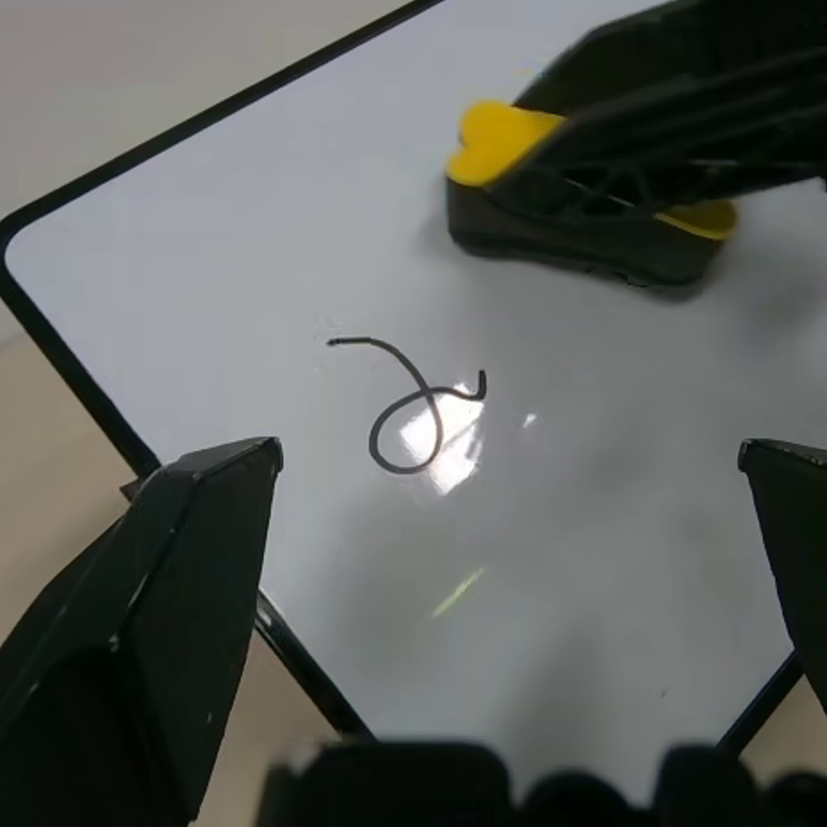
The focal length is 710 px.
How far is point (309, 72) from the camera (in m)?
0.201
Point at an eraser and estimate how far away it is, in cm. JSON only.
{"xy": [499, 139], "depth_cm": 16.7}
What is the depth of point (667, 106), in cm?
12.6
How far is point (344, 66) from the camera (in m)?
0.203
